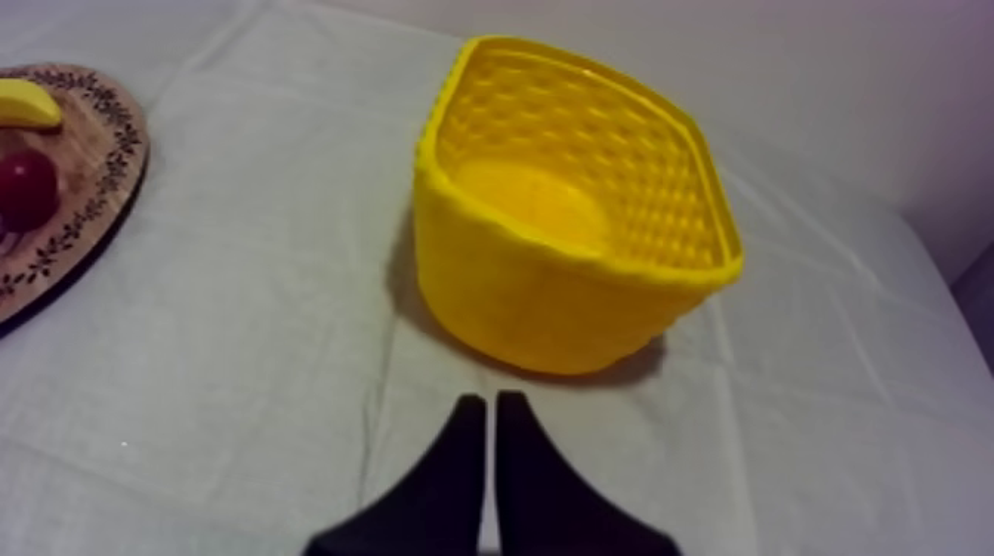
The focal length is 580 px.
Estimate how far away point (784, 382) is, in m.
0.390
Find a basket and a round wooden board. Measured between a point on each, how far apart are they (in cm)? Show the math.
Basket: pixel (619, 176), depth ≈ 43.1 cm
Round wooden board: pixel (98, 147), depth ≈ 31.9 cm
Offset in the image plane ≈ 37.2 cm
Depth offset = 43.1 − 31.9 = 11.2 cm
Distance = √(offset in the image plane² + depth offset²) = √(37.2² + 11.2²) = 38.8 cm
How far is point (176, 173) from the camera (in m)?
0.342
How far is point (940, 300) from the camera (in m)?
0.584
